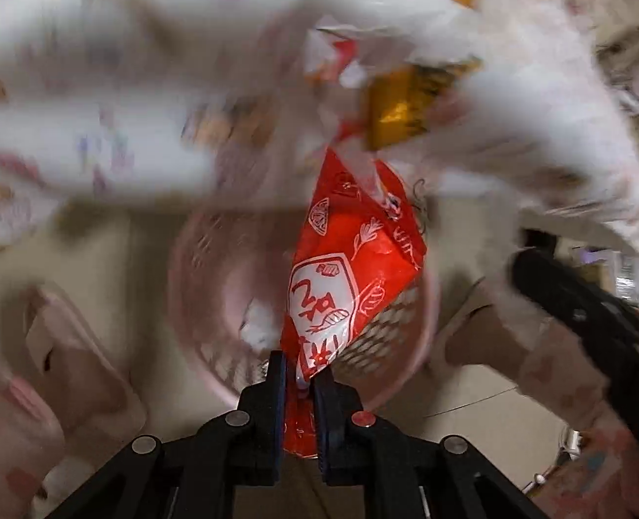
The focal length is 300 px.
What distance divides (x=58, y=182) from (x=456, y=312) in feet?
2.013

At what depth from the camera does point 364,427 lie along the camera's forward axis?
0.228 feet

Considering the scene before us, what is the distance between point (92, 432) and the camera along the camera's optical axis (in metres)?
0.310

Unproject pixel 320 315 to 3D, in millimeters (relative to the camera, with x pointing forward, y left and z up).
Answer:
(103, -1, -19)

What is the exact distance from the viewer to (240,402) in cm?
8.3

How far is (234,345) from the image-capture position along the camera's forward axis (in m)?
0.389

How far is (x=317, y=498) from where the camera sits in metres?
0.308

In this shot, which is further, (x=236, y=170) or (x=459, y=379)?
(x=459, y=379)

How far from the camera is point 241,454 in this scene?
6.3cm

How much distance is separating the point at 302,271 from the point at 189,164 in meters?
0.065

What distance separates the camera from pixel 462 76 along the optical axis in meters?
0.072

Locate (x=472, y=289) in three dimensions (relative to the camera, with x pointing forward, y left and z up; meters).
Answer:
(0.574, -0.322, -0.056)

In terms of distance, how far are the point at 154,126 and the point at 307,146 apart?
66 mm

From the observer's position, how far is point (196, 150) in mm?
109

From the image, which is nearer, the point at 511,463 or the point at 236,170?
the point at 236,170

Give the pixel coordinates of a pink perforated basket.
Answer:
(208,327)

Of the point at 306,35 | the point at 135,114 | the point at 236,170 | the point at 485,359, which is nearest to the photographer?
the point at 306,35

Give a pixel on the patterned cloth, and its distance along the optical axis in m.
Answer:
[99,76], 0.059 m

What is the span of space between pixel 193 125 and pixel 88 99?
4.3 centimetres
